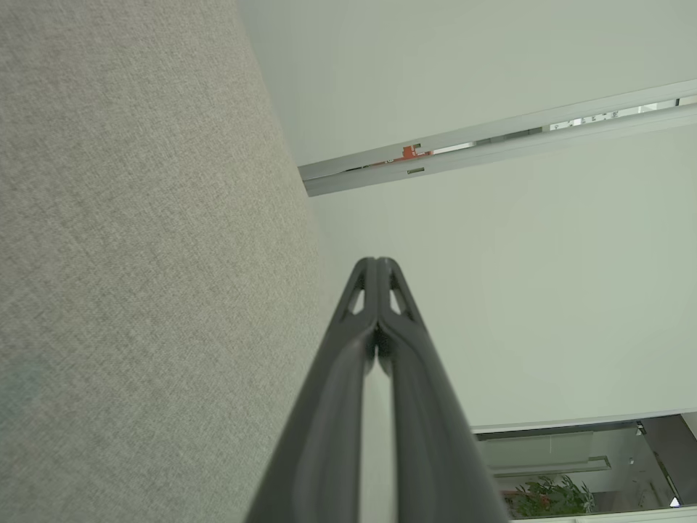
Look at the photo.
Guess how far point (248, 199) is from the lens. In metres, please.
approximately 0.285 m
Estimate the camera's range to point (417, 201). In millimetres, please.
approximately 767 mm
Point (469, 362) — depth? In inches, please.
approximately 41.2 in
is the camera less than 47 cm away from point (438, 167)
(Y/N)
N
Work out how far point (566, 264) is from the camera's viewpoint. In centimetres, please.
approximately 80.4 cm
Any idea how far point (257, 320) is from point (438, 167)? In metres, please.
approximately 0.567 m
